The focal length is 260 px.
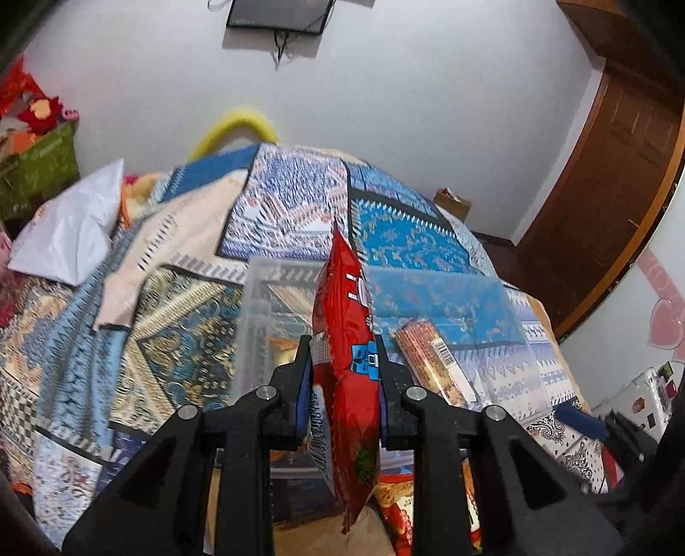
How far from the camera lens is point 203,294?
254 millimetres

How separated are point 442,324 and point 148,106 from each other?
1.40m

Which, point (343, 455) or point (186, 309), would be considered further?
point (186, 309)

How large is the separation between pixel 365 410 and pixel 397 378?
1.7 cm

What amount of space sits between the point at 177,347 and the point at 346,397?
0.21m

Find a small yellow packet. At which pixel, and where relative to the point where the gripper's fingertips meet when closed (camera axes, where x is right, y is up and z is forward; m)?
(283, 347), offset (-0.051, -0.025, 0.083)

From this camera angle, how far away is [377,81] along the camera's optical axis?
96.2cm

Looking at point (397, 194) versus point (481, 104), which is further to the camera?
point (481, 104)

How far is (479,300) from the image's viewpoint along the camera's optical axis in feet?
1.04

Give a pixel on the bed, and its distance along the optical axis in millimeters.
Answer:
[180, 308], 236 millimeters

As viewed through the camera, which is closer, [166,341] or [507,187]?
[166,341]

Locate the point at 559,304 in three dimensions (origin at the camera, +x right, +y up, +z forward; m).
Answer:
(1.587, -0.205, 1.449)

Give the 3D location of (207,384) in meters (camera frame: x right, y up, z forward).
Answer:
(-0.120, -0.095, 0.195)

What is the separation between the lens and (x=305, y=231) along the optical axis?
0.35 metres

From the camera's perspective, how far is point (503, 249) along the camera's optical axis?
1939 millimetres

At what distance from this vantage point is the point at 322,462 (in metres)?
0.08

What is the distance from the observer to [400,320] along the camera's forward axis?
11.11 inches

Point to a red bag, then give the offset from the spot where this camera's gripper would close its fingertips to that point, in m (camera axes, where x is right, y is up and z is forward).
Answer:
[346, 363], offset (0.001, 0.004, -0.042)

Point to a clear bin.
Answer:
(257, 308)

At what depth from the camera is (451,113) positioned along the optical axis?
1.12 meters

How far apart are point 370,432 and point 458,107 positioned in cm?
151.5
